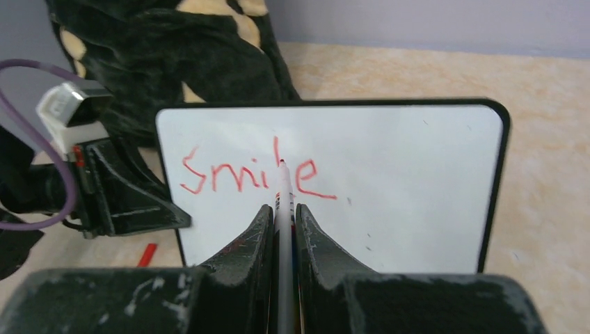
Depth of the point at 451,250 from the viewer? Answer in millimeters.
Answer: 241
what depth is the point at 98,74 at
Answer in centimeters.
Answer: 39.9
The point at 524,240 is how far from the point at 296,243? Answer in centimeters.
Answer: 33.7
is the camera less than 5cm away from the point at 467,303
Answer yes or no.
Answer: yes
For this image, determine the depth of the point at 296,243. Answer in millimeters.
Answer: 111
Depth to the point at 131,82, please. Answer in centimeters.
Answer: 39.7
